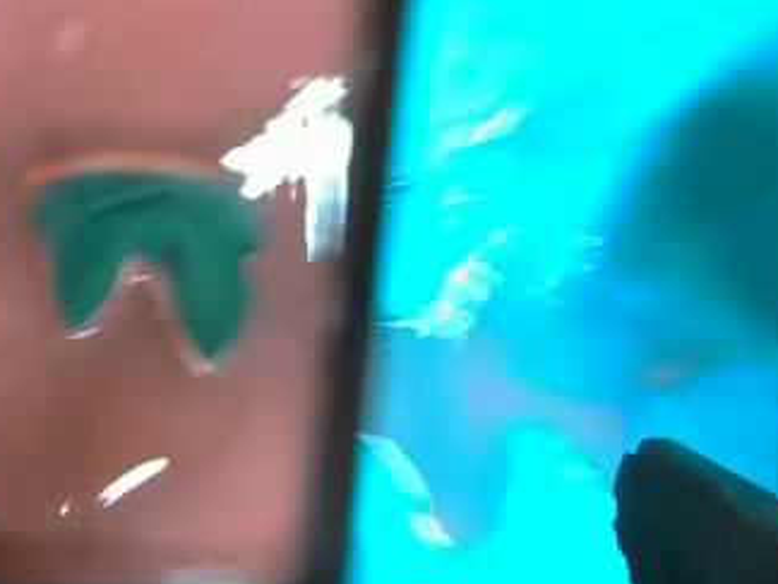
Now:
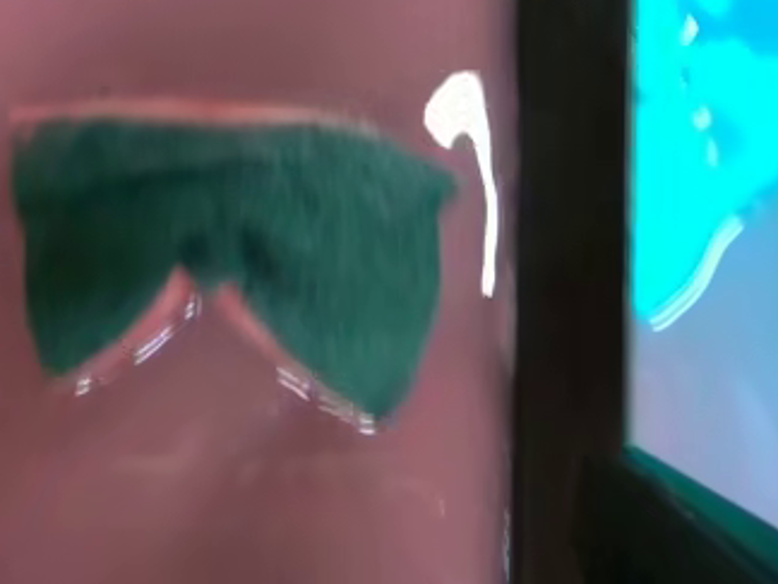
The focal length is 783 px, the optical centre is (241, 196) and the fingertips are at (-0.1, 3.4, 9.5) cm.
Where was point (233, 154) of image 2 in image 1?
[163, 190]
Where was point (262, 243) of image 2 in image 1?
[175, 244]
